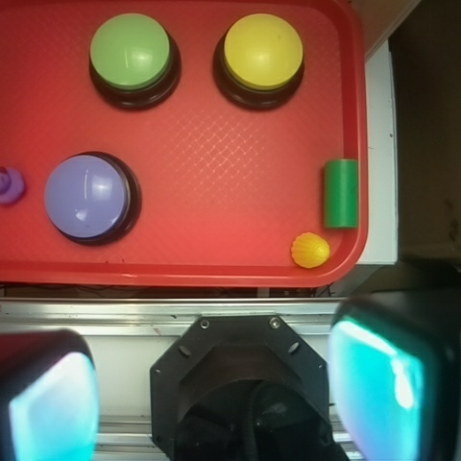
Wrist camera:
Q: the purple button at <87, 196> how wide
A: 7.3 cm
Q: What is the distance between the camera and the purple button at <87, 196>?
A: 26.7 cm
